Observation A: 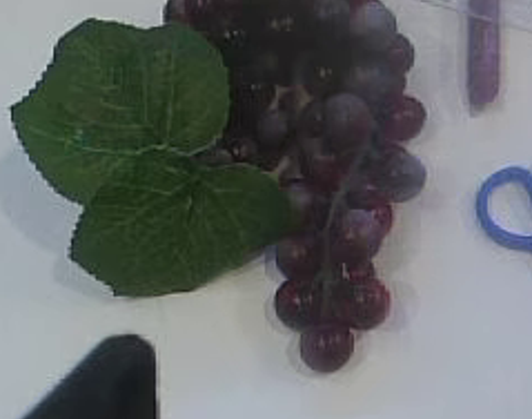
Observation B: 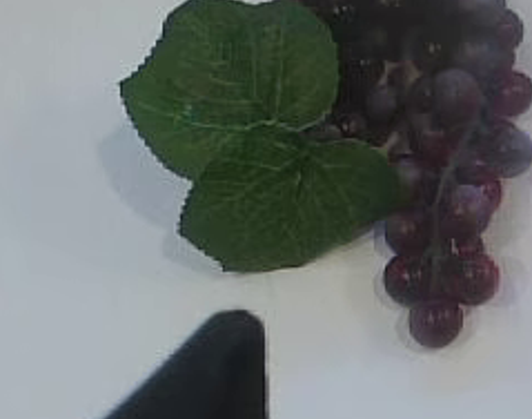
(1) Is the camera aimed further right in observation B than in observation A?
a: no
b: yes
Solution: a
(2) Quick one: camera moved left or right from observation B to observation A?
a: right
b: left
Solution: a
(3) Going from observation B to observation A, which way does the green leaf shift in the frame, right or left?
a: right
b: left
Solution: b
